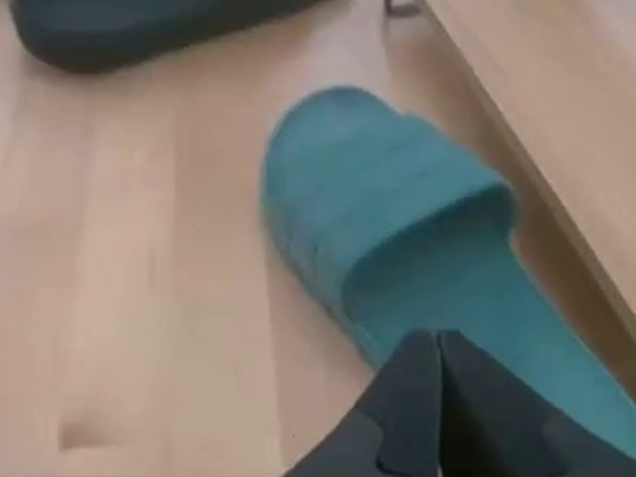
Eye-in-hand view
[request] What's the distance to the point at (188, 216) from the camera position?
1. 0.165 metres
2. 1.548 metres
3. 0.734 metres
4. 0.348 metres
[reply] 4
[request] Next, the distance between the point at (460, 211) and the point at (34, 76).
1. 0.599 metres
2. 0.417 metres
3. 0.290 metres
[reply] 3
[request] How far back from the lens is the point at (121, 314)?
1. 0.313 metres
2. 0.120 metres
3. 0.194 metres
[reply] 1
